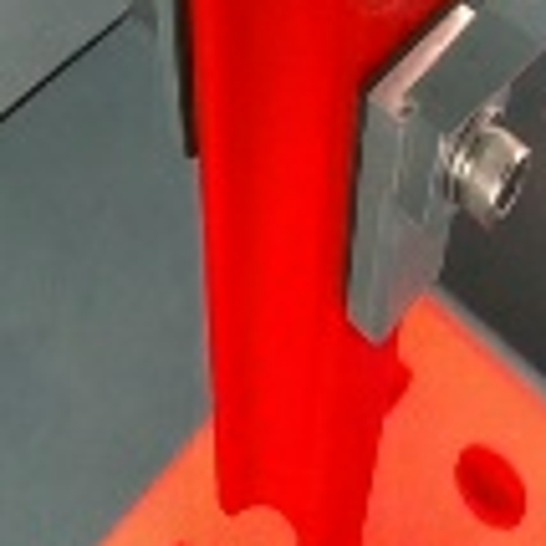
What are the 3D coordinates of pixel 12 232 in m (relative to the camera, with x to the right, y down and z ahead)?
(-0.173, -0.020, 0.531)

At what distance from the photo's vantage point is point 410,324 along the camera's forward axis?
17.38 inches

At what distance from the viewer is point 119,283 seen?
1.681 feet

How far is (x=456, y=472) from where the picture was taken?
41.6 centimetres

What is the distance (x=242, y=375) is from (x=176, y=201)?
0.360 metres

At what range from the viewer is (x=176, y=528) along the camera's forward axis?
382 millimetres

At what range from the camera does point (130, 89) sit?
0.596m

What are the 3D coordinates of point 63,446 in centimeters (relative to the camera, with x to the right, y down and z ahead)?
(-12.1, 7.6, 45.6)

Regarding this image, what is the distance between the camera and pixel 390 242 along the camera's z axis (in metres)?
0.132

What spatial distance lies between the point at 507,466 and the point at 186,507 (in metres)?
0.165

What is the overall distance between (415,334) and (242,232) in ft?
0.931

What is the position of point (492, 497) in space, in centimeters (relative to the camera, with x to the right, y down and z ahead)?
(11.8, 9.1, 42.4)

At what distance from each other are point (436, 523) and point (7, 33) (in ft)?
1.308

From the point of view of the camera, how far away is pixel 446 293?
0.516 m

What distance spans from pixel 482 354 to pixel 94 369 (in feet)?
0.747

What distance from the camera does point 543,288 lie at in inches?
18.09

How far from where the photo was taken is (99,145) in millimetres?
570
